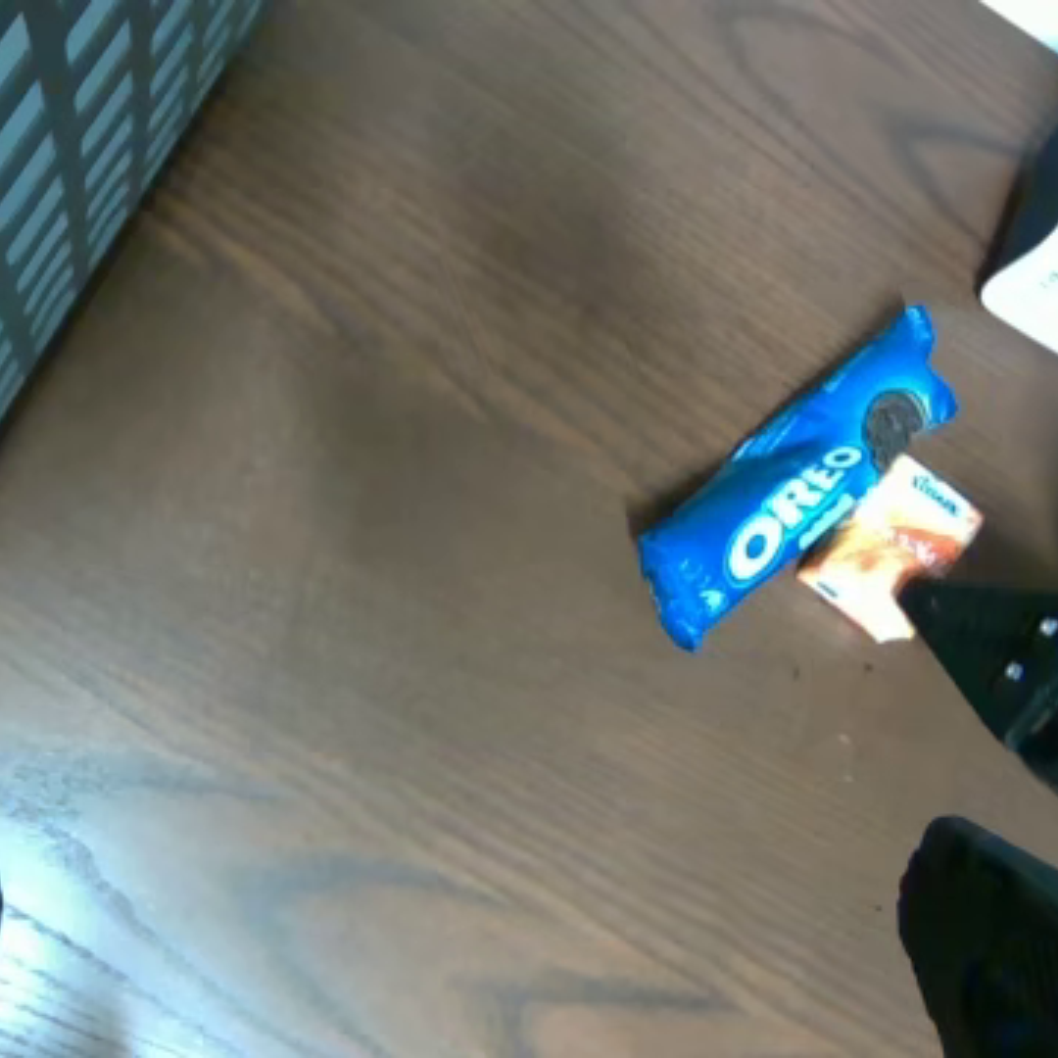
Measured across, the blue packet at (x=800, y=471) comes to 0.055 m.
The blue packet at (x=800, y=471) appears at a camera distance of 0.411 m.
